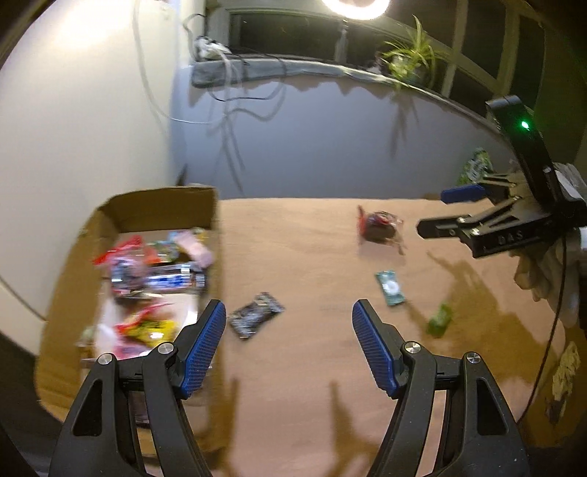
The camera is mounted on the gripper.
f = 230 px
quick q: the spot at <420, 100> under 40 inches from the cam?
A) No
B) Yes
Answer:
B)
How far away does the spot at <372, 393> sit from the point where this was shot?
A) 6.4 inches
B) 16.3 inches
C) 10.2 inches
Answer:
A)
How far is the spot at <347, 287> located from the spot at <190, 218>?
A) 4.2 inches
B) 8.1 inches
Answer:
B)
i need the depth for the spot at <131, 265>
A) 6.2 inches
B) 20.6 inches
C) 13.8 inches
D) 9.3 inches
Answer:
A)
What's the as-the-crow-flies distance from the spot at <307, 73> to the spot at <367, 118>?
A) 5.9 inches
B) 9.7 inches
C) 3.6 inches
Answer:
B)
